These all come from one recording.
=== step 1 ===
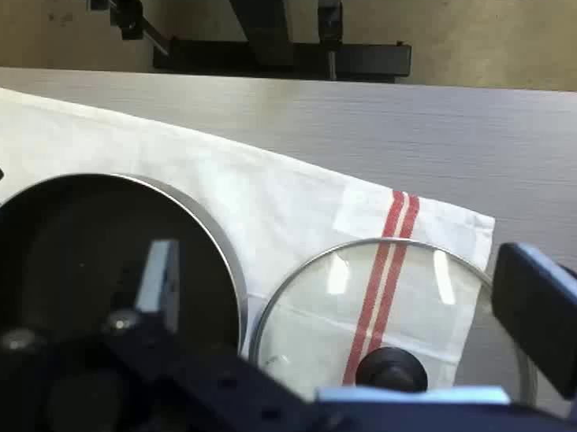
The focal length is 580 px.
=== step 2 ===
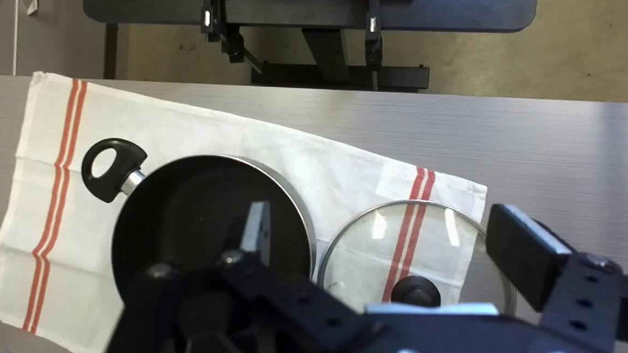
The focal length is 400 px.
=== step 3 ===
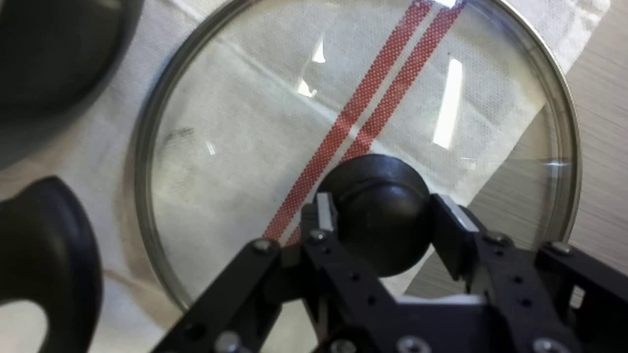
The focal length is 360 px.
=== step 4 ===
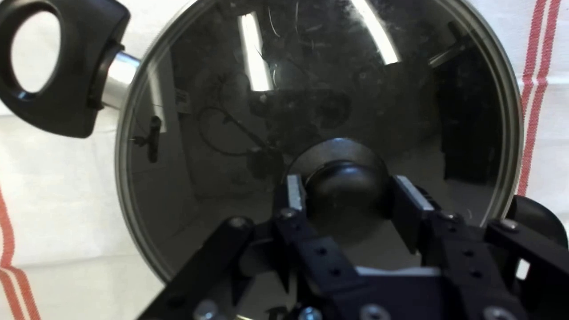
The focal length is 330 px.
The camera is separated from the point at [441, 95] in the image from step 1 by 53 centimetres.
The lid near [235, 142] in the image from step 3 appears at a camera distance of 20 centimetres.
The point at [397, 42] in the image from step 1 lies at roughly 130 centimetres from the camera.
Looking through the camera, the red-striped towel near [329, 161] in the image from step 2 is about 54 centimetres away.
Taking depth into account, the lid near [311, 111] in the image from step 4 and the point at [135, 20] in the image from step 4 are 17 centimetres apart.
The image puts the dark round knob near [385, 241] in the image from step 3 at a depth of 16 centimetres.
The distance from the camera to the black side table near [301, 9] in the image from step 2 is 54 centimetres.
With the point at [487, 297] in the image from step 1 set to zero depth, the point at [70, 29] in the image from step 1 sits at 88 centimetres.
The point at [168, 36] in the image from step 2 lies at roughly 149 centimetres from the camera.
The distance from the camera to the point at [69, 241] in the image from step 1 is 53 centimetres.
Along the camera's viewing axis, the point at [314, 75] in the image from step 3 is 19 centimetres out.
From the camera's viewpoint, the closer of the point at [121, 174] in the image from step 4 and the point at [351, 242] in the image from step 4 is the point at [351, 242] in the image from step 4.
